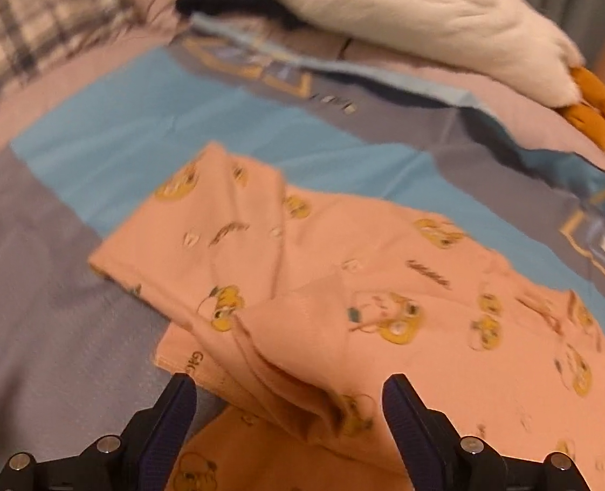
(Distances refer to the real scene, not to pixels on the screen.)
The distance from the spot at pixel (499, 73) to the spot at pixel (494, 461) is 51 centimetres.
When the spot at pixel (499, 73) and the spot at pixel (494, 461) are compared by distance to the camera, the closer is the spot at pixel (494, 461).
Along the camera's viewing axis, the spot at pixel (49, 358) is 15 centimetres out.
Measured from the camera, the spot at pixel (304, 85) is 41 centimetres away.
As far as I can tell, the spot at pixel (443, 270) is 22 centimetres from the camera.
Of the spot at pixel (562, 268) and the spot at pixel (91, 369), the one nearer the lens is the spot at pixel (91, 369).
